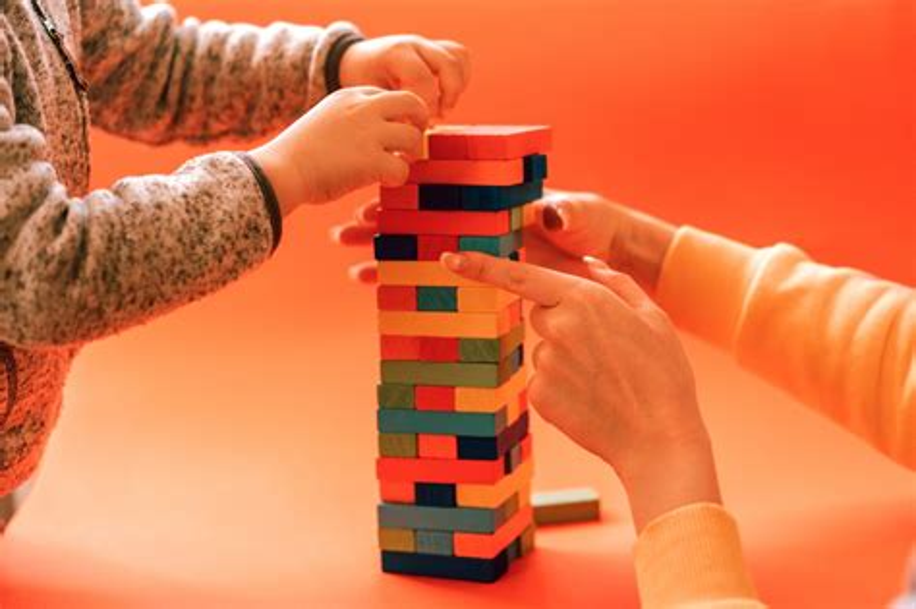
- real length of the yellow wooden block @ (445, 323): 0.08 meters
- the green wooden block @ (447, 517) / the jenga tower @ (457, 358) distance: 0.10 meters
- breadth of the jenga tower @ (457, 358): 0.08 meters
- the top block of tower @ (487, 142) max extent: 0.07 meters
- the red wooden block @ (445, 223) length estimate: 0.08 meters
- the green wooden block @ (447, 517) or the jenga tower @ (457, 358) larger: the jenga tower
